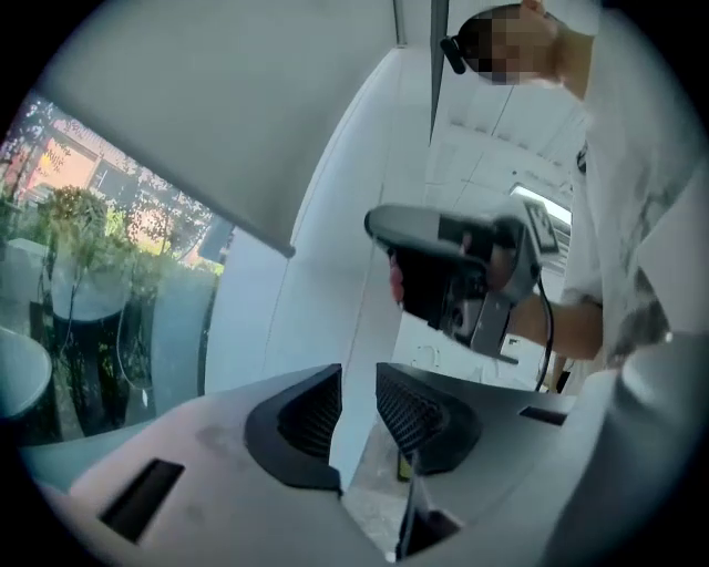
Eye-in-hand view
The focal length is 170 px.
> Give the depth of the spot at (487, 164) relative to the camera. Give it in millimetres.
About 1280 mm
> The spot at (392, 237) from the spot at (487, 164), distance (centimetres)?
About 219.7 cm
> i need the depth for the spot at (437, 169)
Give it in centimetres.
About 164.3 cm
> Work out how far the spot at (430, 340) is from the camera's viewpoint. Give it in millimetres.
About 2180 mm
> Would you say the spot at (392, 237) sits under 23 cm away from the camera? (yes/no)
Yes
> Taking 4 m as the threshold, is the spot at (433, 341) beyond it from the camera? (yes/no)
No
